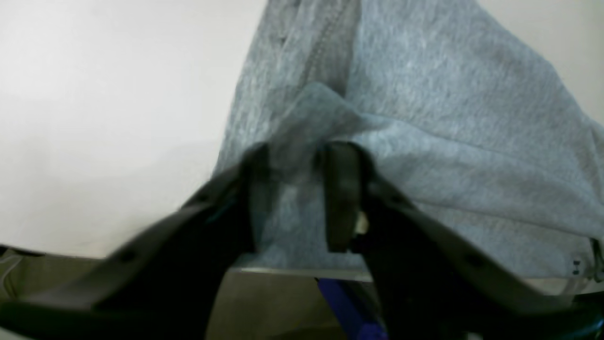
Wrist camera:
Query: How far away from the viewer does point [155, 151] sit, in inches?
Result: ~4.8 in.
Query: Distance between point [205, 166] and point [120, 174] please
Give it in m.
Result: ~0.038 m.
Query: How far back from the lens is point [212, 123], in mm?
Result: ~125 mm.
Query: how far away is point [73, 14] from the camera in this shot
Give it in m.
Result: ~0.097 m.
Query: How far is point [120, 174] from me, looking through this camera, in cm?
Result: ~12.0 cm.
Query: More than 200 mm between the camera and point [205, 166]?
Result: No.
